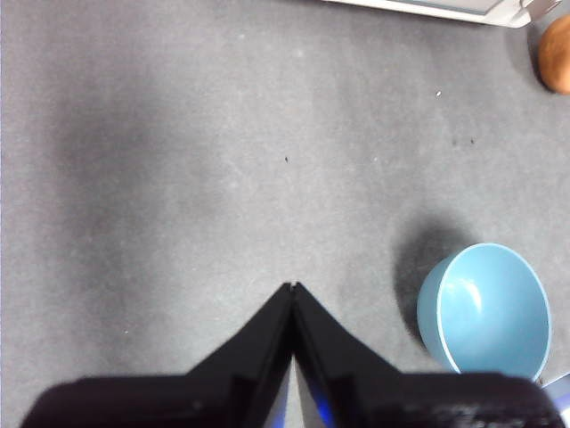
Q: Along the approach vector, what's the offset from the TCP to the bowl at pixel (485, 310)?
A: 21.1 cm
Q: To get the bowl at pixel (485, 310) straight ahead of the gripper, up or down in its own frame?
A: down
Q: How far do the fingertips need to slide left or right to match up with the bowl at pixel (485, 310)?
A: 17.6 cm to the right
